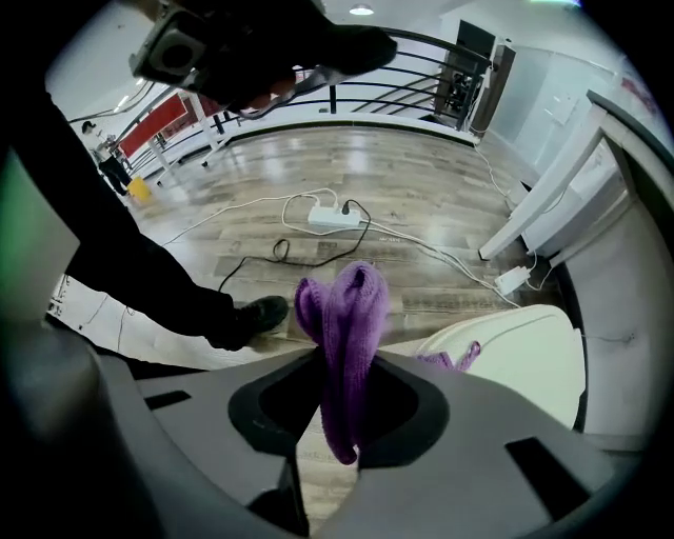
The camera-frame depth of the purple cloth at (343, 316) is 3.7 in.
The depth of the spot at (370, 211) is 28.4 in.
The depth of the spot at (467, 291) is 20.9 in.
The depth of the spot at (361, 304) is 3.7 in.
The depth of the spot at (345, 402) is 3.2 in.
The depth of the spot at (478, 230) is 26.4 in.
